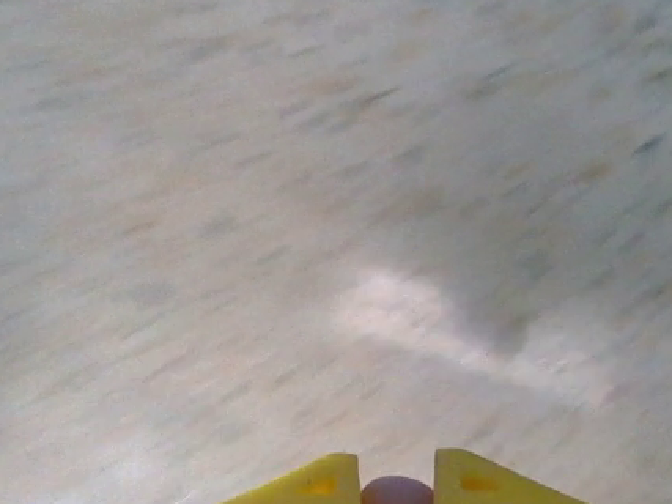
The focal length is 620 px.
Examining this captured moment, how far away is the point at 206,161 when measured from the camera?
12.1cm

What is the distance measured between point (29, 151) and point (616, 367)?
12.6cm

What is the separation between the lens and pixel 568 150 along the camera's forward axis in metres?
0.095

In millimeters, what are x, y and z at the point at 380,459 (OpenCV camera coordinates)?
(10, 46, 137)

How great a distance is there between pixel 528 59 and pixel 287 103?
0.137ft

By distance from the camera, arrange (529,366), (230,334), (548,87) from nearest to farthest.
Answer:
(548,87) → (529,366) → (230,334)

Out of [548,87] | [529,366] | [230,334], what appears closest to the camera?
[548,87]

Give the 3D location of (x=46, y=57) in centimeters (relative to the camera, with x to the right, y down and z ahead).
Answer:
(-5.6, -3.8, 12.4)

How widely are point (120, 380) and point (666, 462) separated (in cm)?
12.5

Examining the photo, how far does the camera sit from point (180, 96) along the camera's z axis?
0.117 m

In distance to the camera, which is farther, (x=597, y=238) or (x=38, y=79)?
(x=38, y=79)

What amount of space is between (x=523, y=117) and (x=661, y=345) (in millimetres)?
47

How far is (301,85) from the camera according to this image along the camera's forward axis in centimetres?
10.8

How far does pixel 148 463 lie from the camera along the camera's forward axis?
0.167m

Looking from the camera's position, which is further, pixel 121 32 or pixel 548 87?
pixel 121 32

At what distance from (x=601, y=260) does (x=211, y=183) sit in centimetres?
7.4

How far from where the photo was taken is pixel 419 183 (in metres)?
0.107

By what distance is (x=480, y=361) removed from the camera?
11.7 cm

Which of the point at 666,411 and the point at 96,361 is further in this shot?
the point at 96,361

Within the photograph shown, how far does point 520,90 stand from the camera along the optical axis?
94 mm

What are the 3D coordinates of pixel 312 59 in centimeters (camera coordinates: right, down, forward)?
(-0.4, -3.2, 10.5)

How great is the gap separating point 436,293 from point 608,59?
1.97 inches

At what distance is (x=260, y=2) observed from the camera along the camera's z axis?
4.09 inches
